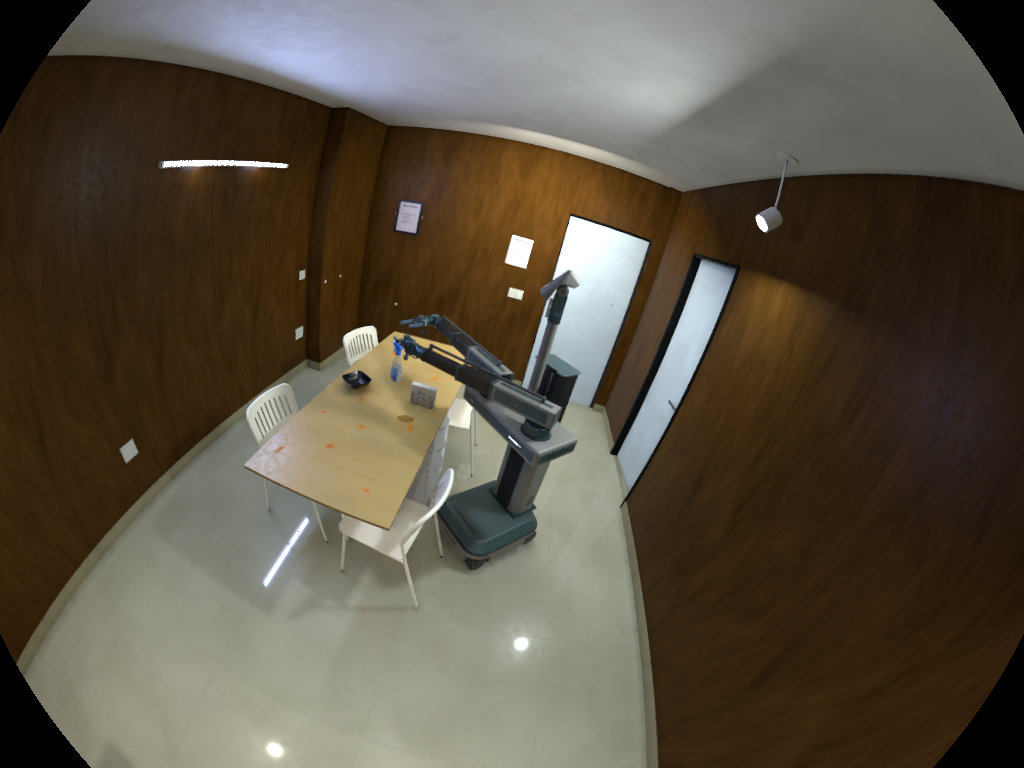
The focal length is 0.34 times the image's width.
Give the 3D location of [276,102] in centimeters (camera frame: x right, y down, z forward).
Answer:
(-173.6, -207.5, 148.6)

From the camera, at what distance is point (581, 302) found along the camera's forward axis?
355.5 cm

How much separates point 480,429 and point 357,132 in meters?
3.149

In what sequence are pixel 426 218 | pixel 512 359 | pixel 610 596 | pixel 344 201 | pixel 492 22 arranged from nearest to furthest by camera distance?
pixel 492 22 < pixel 610 596 < pixel 344 201 < pixel 426 218 < pixel 512 359

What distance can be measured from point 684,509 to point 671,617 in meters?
0.646

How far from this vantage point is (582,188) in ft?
9.881

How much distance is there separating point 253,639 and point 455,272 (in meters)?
3.619

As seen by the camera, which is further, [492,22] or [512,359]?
[512,359]

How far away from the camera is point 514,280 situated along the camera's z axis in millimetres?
3529

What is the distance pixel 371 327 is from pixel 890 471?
324.9 cm

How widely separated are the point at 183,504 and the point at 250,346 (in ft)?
4.668

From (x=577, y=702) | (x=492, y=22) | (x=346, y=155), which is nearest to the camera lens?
(x=492, y=22)

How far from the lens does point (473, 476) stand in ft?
8.641

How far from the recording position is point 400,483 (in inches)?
56.47

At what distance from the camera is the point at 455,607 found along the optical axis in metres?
1.637

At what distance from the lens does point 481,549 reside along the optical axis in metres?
1.813

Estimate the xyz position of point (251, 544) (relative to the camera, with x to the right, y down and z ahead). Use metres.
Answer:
(-1.588, 0.978, 1.508)

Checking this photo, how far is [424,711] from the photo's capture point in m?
1.057

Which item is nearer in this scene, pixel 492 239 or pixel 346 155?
pixel 346 155

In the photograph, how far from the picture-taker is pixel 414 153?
9.777 ft

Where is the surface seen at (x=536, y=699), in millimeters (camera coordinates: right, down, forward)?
(125, 1606, 1223)

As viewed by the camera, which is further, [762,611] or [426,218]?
[426,218]

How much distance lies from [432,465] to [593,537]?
130.4 centimetres
